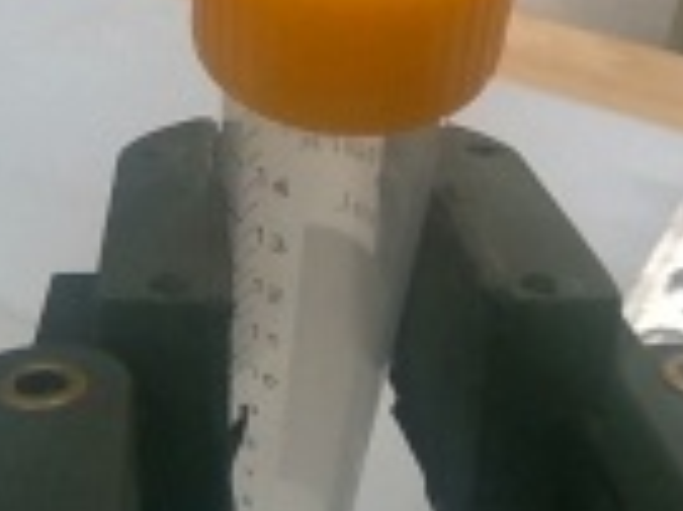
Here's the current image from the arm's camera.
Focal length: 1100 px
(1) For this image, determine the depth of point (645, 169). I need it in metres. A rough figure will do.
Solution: 0.41
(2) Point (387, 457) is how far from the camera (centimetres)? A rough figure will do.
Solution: 30
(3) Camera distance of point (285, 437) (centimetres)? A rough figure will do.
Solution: 9
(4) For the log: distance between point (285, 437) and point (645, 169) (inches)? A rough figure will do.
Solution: 13
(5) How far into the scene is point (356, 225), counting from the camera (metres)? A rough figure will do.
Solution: 0.07
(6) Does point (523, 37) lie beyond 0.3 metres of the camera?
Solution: yes
